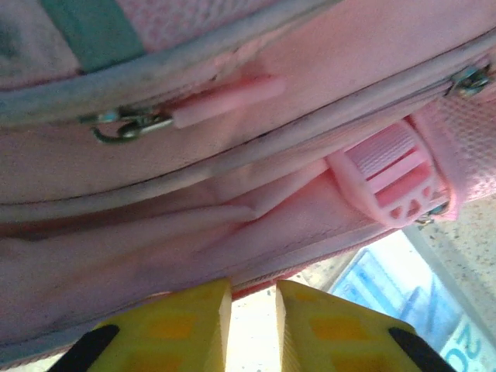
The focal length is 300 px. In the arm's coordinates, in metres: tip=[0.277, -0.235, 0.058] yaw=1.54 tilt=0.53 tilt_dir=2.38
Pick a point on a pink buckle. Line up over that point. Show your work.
Pink buckle: at (395, 174)
Spot straight below the gripper: (250, 293)
Gap right in the image ~ 0.044 m
Gap up in the image ~ 0.038 m
Image right, in the arm's axes = (cos(yaw), sin(yaw)) = (cos(1.54), sin(1.54)) = (0.031, 1.000)
Image up, in the arm's axes = (-sin(yaw), cos(yaw)) = (-1.000, 0.031)
Move = gap right * image right + gap up * image up = 0.044 * (0.031, 1.000) + 0.038 * (-1.000, 0.031) = (-0.037, 0.045) m
New position = tip + move = (0.277, -0.235) + (-0.037, 0.045) = (0.240, -0.190) m
Length of the move = sqrt((-0.037)**2 + 0.045**2) = 0.058 m
Lined up before the move (within 0.02 m)? 0.058 >= 0.02, so no
